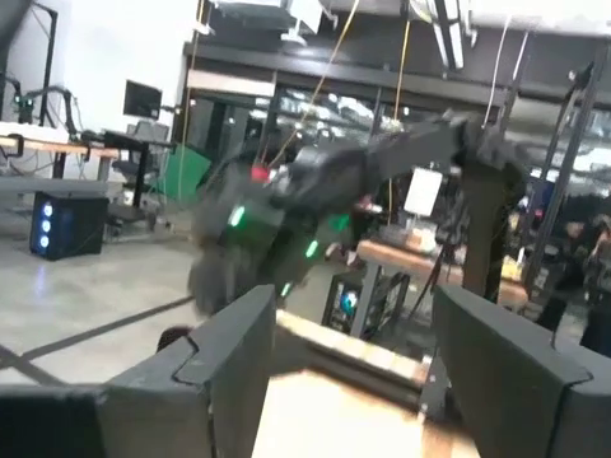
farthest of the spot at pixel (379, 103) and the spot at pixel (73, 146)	spot at pixel (379, 103)
